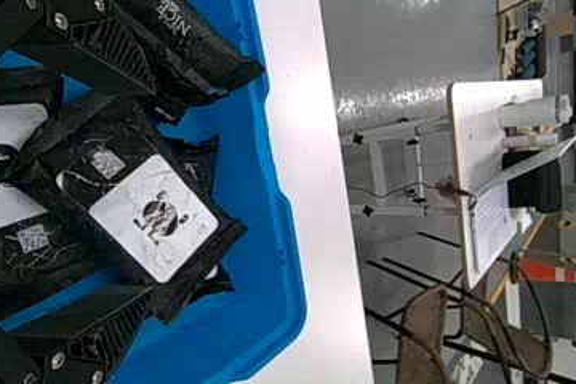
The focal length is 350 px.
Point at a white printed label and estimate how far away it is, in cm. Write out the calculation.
Location: (151, 212)
Opposite edges: (121, 181), (193, 253)
Apparent span = sqrt((193 - 121)^2 + (253 - 181)^2) = 102 px
Physical span: about 6.4 cm
Distance from the camera = focal length * physical span / apparent span = 350 * 6.4 / 102 = 22.0 cm
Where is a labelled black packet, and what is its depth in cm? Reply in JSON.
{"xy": [20, 85], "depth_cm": 20.4}
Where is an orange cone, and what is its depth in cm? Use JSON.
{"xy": [543, 272], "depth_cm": 396.0}
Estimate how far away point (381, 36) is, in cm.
204.4
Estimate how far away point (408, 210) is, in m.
1.179
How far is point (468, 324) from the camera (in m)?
1.776
